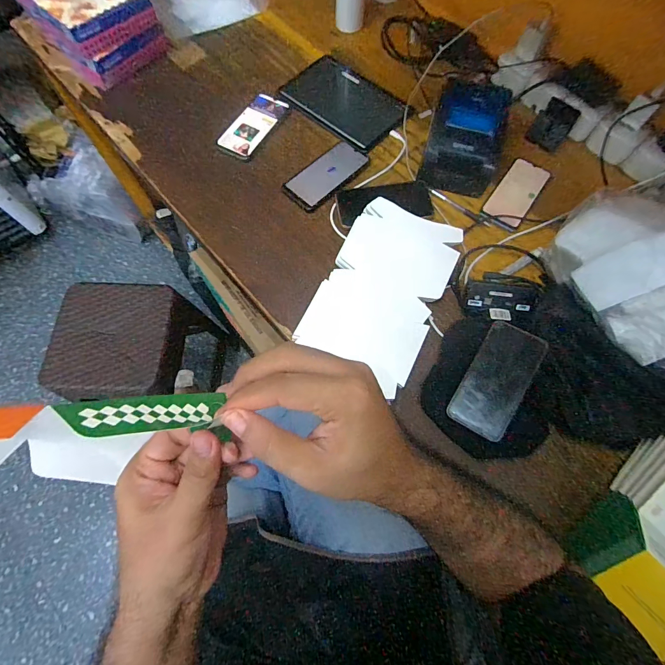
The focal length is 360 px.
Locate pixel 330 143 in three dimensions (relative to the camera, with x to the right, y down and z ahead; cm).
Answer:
(-0.3, -36.9, 69.8)

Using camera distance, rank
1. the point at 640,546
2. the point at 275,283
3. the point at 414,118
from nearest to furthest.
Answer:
the point at 640,546 < the point at 275,283 < the point at 414,118

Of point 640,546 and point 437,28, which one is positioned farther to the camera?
point 437,28

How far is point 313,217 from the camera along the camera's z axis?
641mm

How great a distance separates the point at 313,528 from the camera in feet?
1.381

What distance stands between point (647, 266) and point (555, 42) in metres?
0.531

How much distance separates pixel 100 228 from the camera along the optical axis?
4.881 feet

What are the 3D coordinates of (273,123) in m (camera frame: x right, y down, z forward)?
(-0.117, -0.415, 0.710)

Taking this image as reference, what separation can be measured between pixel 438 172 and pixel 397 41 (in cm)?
39.0

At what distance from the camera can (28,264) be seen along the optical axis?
1436 mm

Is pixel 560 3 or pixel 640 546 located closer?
pixel 640 546

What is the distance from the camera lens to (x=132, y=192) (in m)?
1.218

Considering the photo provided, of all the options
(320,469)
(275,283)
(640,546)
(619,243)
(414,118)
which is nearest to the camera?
(320,469)

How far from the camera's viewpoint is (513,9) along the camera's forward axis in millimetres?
694

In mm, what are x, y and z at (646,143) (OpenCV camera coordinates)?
(590, -355, 675)

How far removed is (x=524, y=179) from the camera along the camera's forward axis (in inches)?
25.73

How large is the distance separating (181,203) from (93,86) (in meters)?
0.364

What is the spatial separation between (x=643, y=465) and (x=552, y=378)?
5.45 inches

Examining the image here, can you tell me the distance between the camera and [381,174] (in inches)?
26.64

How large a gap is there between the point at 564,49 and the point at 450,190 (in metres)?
0.345

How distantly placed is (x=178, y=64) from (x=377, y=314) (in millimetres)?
701

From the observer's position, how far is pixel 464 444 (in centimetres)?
49.5

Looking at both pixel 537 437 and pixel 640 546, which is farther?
pixel 537 437
